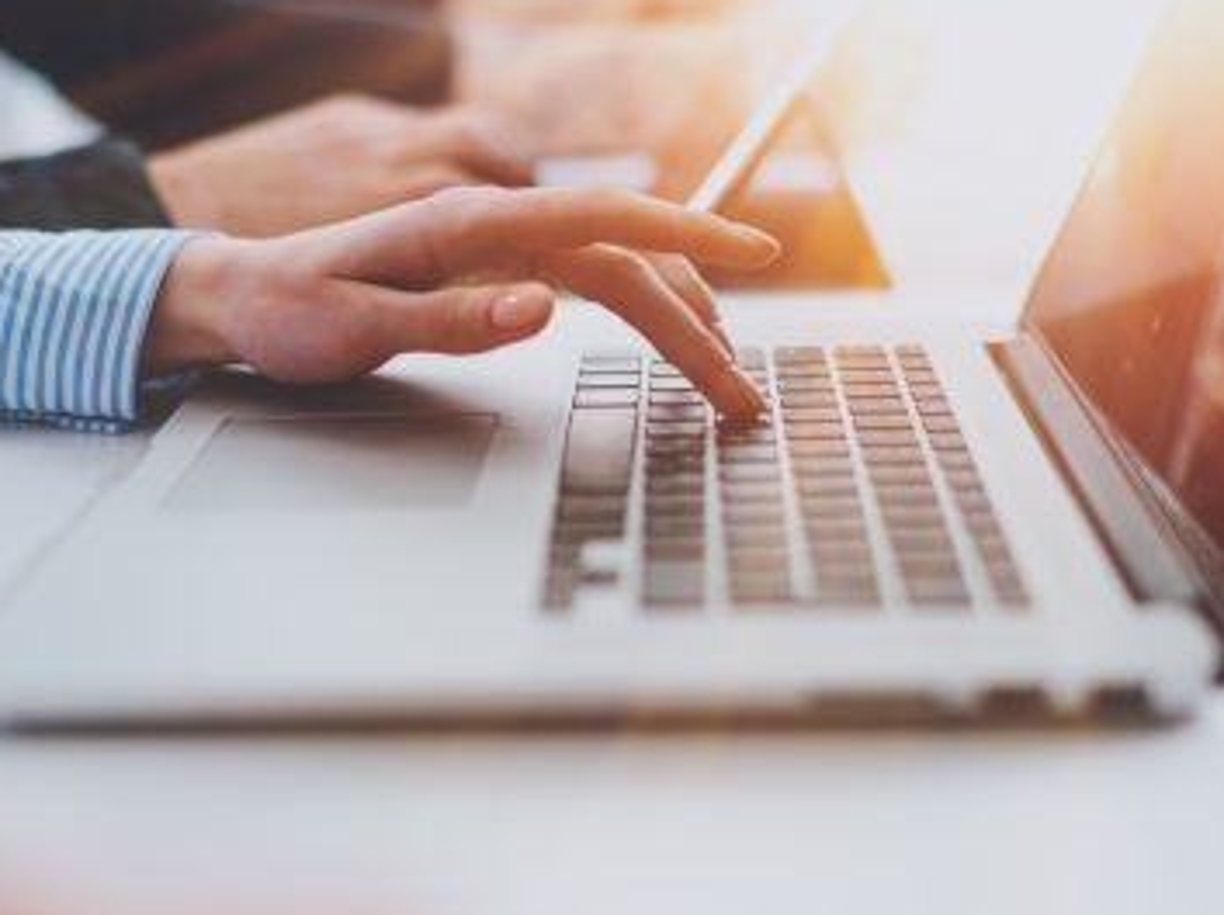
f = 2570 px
### Give me the depth of the shirt cuff at x=74, y=327. Round it. Tell me briefly.
About 80 centimeters from the camera.

### Give me the depth of the laptop keyboard at x=774, y=490. Round it. Tell me briefly.
About 68 centimeters from the camera.

### Give me the depth of pixel x=934, y=746. Round it. Tell me briefly.
About 58 centimeters from the camera.

### Give me the depth of pixel x=1215, y=909. Round it. Tell me briefly.
About 52 centimeters from the camera.

